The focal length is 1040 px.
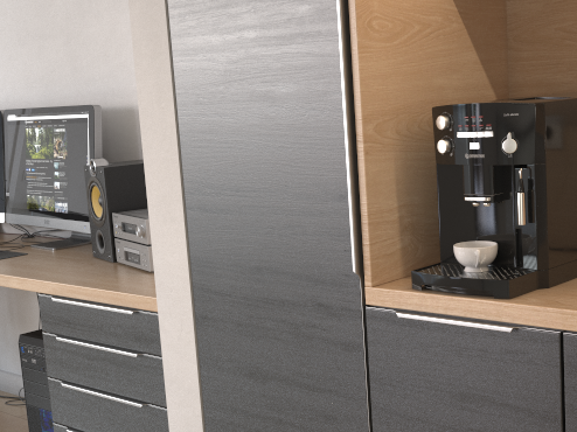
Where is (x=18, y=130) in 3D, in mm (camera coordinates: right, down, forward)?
(-1077, -341, 4154)

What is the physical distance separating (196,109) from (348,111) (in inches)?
20.3

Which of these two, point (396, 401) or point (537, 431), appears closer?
point (537, 431)

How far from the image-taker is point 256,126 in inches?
98.8

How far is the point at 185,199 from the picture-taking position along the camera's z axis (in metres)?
2.74

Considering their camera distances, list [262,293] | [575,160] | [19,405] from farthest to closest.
[19,405]
[262,293]
[575,160]

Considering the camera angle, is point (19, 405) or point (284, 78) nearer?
point (284, 78)

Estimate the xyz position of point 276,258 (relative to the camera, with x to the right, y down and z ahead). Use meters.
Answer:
(-0.03, 0.10, 2.53)

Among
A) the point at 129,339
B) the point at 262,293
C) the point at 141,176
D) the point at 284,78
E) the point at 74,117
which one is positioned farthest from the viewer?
the point at 74,117

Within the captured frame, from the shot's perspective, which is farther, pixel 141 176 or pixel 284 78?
pixel 141 176

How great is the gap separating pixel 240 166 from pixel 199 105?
8.0 inches

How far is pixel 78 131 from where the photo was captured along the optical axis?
379cm

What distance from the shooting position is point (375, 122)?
7.58ft

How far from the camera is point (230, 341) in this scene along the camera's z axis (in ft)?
8.83

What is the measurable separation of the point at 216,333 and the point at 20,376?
221cm

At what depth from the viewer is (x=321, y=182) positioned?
2387 mm

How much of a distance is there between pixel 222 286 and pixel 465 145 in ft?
2.59

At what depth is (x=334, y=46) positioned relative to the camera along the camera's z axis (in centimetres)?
230

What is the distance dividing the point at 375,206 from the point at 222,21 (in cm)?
61

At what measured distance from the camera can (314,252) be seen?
7.98ft

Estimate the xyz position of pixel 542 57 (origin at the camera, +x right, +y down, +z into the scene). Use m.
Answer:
(0.64, -0.40, 2.61)

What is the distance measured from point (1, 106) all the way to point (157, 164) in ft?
6.17

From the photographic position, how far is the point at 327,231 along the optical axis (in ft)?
7.86
